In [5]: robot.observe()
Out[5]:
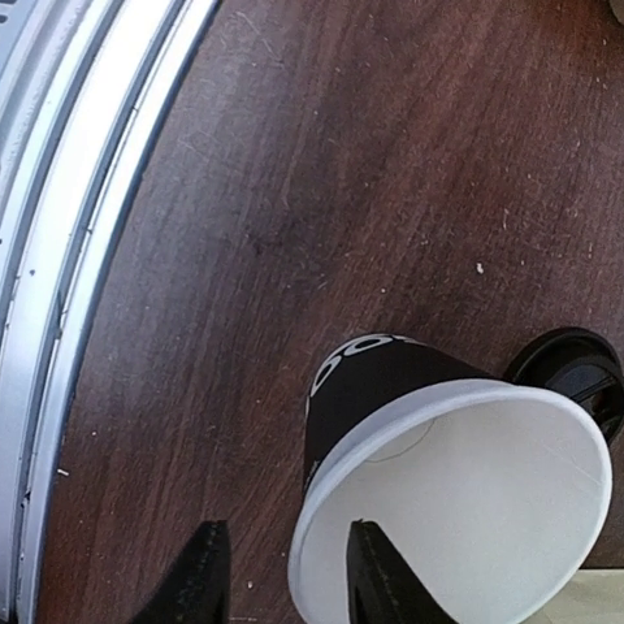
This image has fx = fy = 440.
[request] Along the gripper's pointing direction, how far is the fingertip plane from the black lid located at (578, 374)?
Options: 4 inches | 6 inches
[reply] 4 inches
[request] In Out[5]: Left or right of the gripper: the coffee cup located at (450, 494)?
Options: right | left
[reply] right
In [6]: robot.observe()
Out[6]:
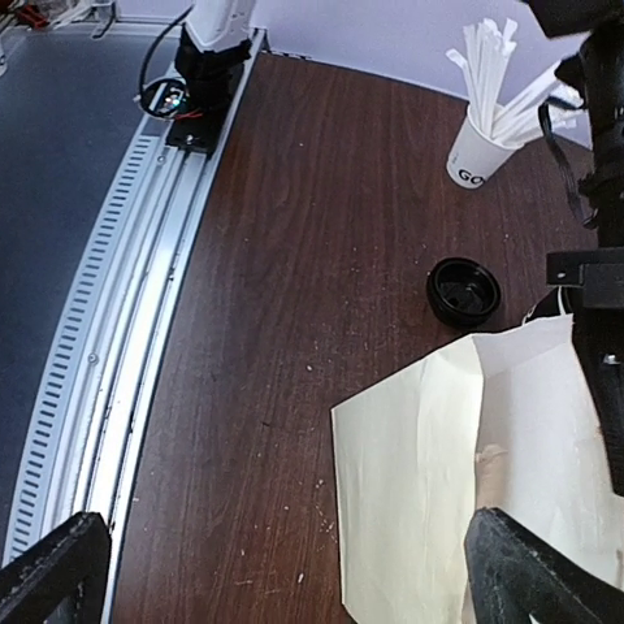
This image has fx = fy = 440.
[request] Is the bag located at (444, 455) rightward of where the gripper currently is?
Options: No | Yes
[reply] Yes
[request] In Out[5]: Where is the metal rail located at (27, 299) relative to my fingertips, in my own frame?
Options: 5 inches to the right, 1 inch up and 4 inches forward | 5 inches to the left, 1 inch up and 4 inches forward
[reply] 5 inches to the left, 1 inch up and 4 inches forward
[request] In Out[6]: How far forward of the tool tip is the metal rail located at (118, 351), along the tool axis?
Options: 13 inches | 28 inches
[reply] 13 inches
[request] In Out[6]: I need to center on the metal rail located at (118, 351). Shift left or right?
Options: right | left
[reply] left
